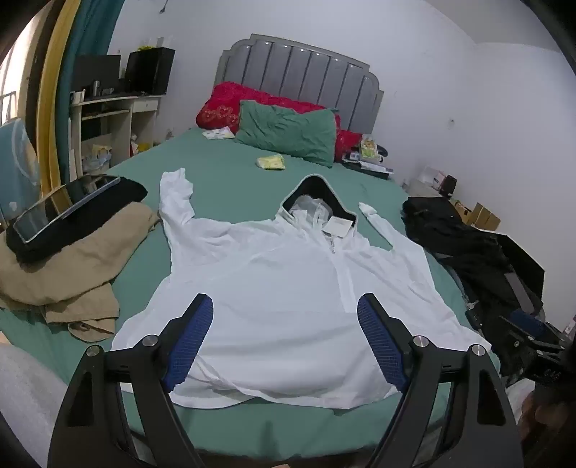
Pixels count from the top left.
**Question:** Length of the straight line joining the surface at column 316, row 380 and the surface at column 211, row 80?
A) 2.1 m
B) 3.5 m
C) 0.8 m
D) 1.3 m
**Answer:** A

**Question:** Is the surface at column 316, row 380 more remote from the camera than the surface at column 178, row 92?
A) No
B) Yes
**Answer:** A

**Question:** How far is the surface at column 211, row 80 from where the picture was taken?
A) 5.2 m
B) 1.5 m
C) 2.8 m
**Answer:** B

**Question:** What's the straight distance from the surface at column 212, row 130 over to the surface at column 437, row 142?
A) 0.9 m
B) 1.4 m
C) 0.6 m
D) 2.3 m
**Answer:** D

